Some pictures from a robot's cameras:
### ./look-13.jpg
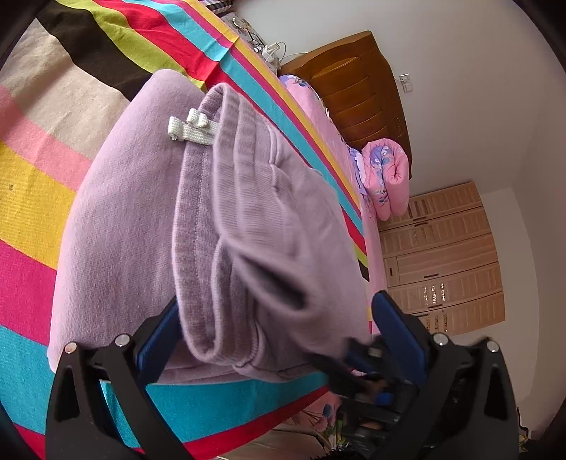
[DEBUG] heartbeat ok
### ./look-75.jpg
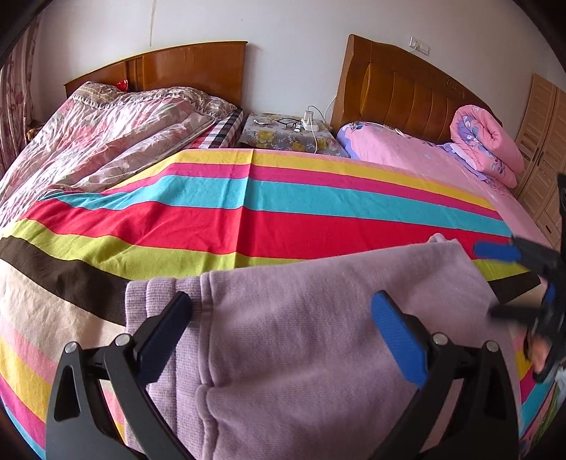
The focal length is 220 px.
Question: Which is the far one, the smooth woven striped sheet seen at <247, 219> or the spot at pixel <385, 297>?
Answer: The smooth woven striped sheet seen at <247, 219>

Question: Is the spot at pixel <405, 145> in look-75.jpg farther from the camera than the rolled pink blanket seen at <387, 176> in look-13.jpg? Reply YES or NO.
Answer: NO

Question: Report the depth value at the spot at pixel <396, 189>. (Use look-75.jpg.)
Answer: 0.34 meters

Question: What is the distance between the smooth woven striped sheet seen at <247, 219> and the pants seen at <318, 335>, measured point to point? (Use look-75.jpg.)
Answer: 0.16 meters

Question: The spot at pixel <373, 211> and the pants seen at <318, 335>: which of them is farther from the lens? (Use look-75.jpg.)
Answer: The spot at pixel <373, 211>

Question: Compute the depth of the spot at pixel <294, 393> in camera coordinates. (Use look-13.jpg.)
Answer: 0.22 meters

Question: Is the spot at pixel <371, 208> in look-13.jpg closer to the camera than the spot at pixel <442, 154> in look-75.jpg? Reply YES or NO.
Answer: NO

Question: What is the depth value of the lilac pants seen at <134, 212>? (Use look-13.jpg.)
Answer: 0.09 meters

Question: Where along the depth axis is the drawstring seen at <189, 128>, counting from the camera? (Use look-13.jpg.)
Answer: 0.13 meters

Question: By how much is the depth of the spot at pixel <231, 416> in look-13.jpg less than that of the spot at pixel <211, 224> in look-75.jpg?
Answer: 0.09 meters

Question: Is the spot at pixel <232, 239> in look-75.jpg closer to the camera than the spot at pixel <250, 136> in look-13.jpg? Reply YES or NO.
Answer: NO

